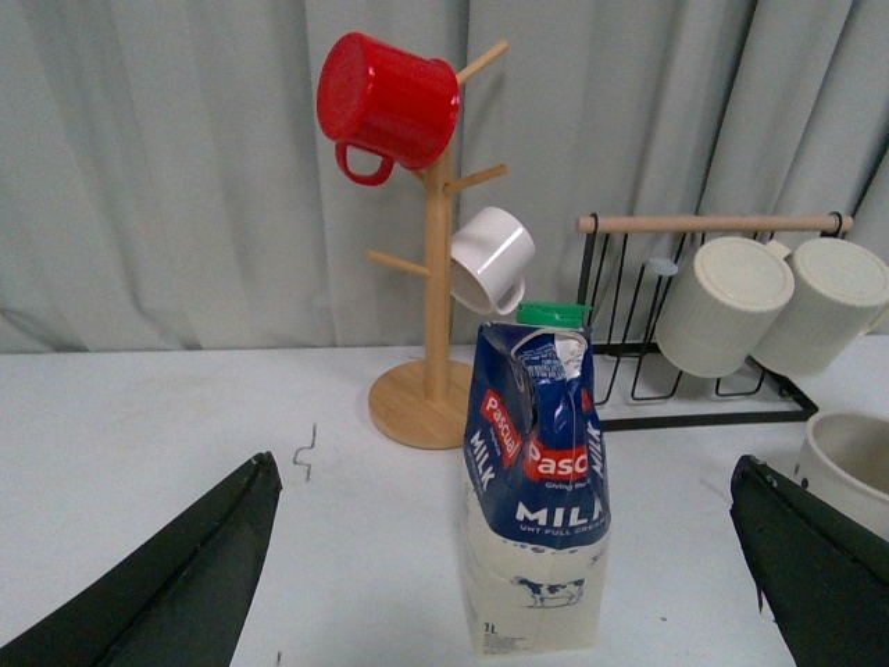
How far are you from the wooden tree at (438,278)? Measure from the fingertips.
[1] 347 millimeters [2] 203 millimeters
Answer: [1] 347 millimeters
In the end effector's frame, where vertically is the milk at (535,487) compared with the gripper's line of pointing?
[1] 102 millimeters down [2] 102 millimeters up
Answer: [1] 102 millimeters down
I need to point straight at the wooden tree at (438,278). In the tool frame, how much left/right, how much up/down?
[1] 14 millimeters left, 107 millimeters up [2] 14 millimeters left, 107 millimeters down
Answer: [2] 14 millimeters left, 107 millimeters down
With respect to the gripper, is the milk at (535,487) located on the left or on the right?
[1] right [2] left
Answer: [1] right
